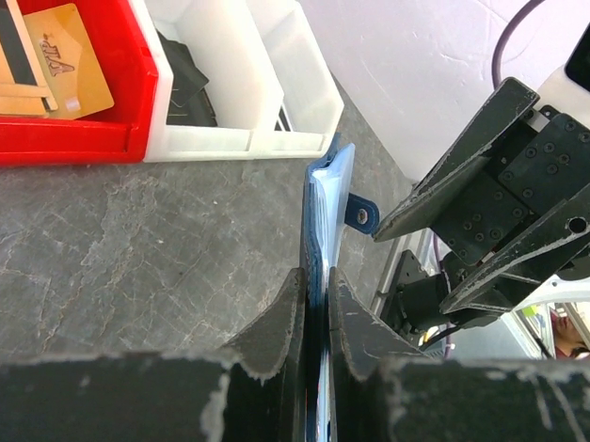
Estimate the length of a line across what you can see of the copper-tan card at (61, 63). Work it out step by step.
Real size ≈ 3.6 cm
Edges: (42, 69), (94, 55)
Size in pixels = √((94 - 42)² + (69 - 55)²) = 54 px
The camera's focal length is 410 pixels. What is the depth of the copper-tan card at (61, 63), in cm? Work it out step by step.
Distance = focal length · real size / size in pixels = 410 · 3.6 / 54 = 27.3 cm
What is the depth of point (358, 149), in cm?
63.6
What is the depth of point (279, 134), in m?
0.41
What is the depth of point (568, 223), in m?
0.20
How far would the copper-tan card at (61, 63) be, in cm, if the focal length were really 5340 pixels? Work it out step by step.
Distance = focal length · real size / size in pixels = 5340 · 3.6 / 54 = 356.0 cm
